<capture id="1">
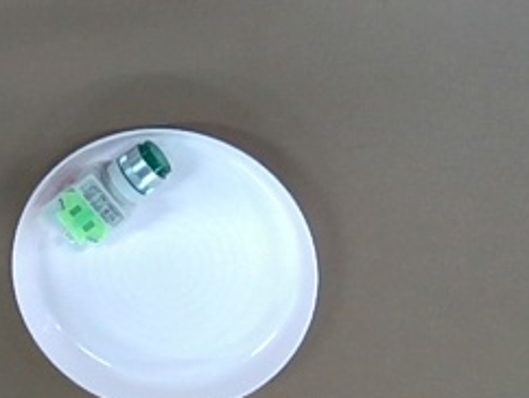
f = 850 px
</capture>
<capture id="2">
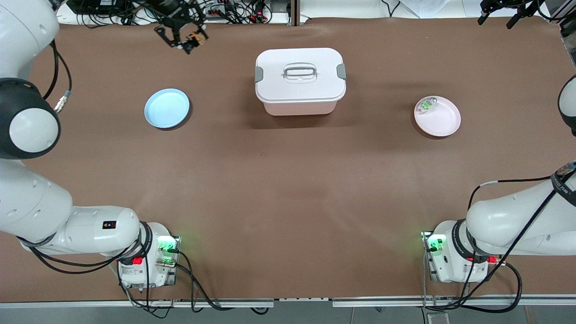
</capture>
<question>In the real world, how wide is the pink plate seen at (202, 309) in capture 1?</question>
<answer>18.5 cm</answer>
